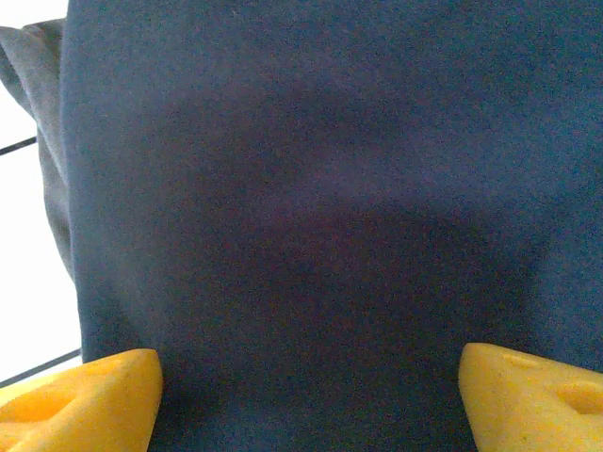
Prompt: From this vantage point, how far off is the surface at [346, 269]?
Response: 0.104 meters.

Prompt: Depth reading at the surface at [229, 212]?
Response: 0.108 meters.

Prompt: From where this photo was taken, how far away is the navy shirt located at [311, 188]?
Response: 0.107 meters.

